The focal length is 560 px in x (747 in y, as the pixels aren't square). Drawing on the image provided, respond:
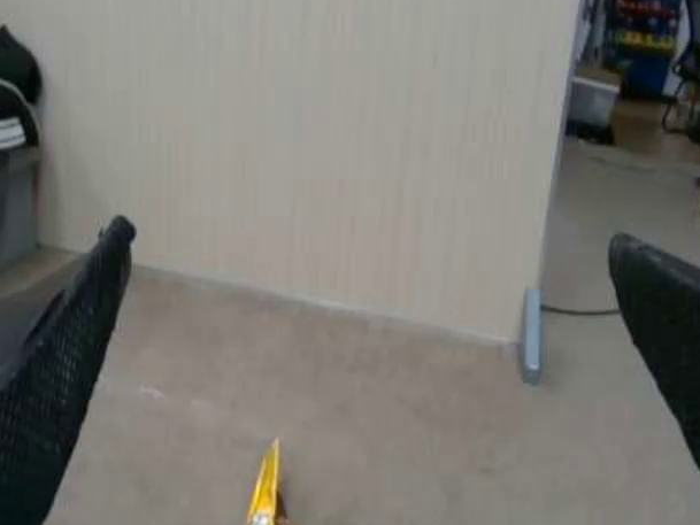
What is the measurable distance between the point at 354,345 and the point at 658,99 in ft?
19.996

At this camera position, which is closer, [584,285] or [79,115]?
[79,115]

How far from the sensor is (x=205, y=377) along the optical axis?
3.274ft

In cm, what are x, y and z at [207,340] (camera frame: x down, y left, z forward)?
(11.6, 28.0, 110.3)

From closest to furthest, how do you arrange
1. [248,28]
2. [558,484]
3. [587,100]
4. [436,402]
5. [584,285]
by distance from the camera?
[558,484], [436,402], [248,28], [584,285], [587,100]

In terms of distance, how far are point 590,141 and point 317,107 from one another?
9.491 feet

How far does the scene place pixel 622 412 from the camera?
42.09 inches

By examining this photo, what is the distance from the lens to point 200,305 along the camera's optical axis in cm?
121.6

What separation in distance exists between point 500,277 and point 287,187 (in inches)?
18.84

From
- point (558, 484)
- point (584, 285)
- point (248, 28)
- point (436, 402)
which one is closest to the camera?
point (558, 484)

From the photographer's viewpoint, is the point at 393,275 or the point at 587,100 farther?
the point at 587,100

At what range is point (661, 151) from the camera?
3.541 meters

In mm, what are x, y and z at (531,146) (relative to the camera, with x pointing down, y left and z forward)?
(-174, -363, 1145)

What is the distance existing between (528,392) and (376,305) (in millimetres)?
352

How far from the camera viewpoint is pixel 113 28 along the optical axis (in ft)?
3.990

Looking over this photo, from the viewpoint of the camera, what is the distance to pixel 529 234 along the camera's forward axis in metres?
1.183

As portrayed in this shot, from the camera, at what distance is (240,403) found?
947 mm

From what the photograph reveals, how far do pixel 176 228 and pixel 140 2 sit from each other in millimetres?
375

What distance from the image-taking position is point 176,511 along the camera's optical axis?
0.739 m

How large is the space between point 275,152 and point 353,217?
0.656 feet

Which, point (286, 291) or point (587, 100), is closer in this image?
point (286, 291)

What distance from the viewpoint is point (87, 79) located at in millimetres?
1249

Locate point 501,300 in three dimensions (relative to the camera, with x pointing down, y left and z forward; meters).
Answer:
(0.062, -0.324, 1.222)
